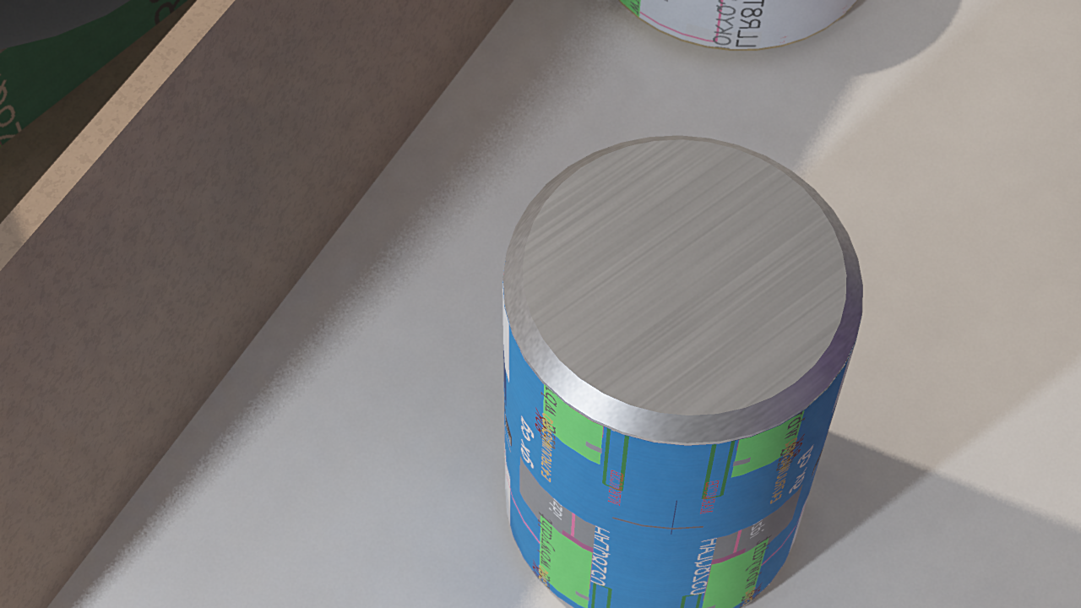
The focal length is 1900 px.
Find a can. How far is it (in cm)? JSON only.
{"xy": [670, 371], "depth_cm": 37.5}
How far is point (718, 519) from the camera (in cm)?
40.5
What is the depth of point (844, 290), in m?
0.385
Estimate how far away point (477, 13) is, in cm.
54.3
